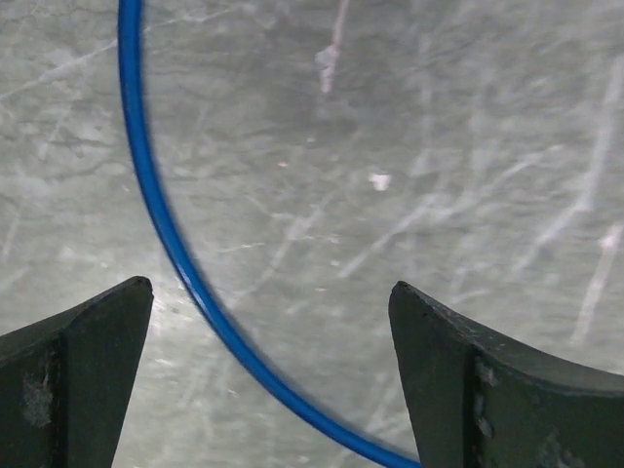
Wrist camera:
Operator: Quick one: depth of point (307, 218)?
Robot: Estimated at 0.275 m.
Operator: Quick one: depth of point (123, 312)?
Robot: Estimated at 0.120 m.
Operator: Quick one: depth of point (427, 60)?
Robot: Estimated at 0.260 m.
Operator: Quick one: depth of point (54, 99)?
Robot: Estimated at 0.234 m.
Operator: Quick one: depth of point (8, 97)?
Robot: Estimated at 0.230 m.
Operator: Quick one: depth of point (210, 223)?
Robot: Estimated at 0.266 m.
